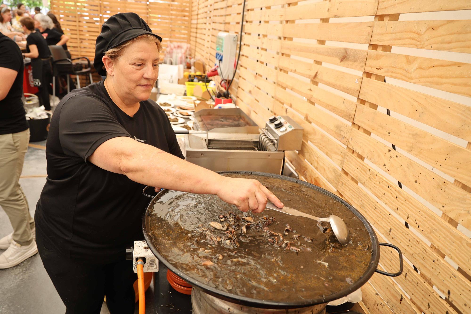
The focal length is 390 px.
Lengthwise, the electrical control box on wall at (225,54) comes in at around 0.4 metres.
Between the metal ladle at (332,219) and the electrical control box on wall at (225,54), the nearer to the camera turns out to be the metal ladle.
Measured from the camera, the black chef cap at (118,35) is 1.3 metres away.
